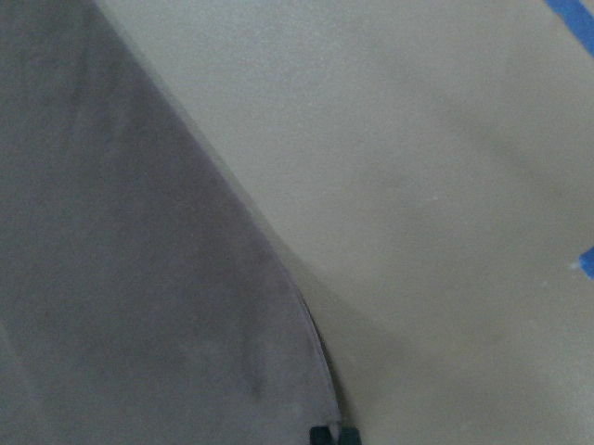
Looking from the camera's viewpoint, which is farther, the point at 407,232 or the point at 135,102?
the point at 135,102

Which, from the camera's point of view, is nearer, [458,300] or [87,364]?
[458,300]

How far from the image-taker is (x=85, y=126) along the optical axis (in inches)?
8.09

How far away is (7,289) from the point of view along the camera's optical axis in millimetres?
206

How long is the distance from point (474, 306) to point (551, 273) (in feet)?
0.109

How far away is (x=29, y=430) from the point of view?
0.200m

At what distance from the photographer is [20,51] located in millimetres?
212

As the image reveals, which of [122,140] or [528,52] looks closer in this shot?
[528,52]

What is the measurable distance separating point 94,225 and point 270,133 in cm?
9.4

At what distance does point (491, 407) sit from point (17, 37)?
10.94 inches

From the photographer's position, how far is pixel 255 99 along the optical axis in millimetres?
195

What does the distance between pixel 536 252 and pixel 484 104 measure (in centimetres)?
6.5

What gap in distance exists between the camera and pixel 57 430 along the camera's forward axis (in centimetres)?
19.9

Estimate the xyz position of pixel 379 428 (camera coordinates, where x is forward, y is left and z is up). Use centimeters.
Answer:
(17.9, -3.4, -8.7)

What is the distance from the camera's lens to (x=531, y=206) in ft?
0.577

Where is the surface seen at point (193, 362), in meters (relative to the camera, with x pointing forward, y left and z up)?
(0.191, 0.047, -0.063)

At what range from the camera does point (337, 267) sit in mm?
185

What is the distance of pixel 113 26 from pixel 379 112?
0.134 metres

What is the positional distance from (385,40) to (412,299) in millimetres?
113

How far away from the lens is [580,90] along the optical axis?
17.6 cm

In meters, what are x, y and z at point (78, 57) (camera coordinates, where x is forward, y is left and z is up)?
(0.208, 0.107, 0.080)
